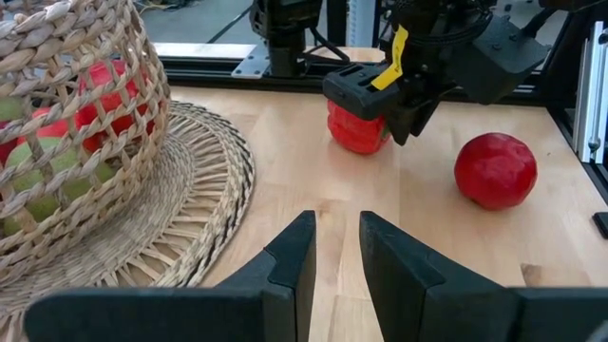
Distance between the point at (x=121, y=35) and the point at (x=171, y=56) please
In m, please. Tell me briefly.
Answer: 0.369 m
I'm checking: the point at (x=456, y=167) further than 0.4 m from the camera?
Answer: no
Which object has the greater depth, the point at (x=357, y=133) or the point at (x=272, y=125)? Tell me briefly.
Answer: The point at (x=272, y=125).
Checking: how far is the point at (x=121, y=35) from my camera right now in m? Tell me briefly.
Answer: 0.218 m, roughly.
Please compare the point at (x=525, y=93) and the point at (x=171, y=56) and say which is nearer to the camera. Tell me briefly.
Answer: the point at (x=525, y=93)
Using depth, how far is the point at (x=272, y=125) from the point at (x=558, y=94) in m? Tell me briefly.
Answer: approx 0.360 m
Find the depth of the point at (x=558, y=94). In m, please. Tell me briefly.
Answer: Roughly 0.377 m.
